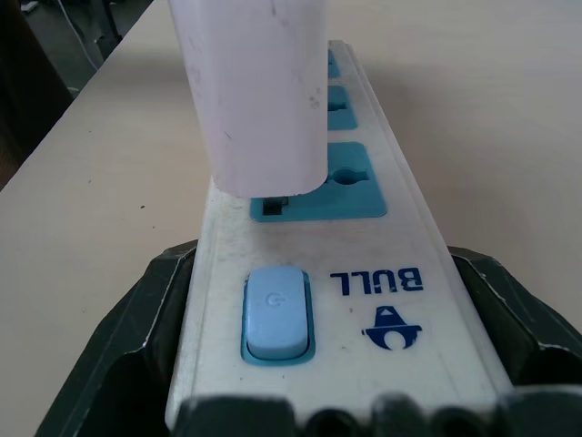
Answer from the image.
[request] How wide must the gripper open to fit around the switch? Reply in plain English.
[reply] The real width of the switch is roughly 1.1 cm.
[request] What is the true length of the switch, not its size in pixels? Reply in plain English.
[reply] The object referred to as the switch is roughly 1.7 cm long.
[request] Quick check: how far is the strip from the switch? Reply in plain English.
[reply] In the real scene, the strip and the switch are separated by 2.3 cm, point to point.
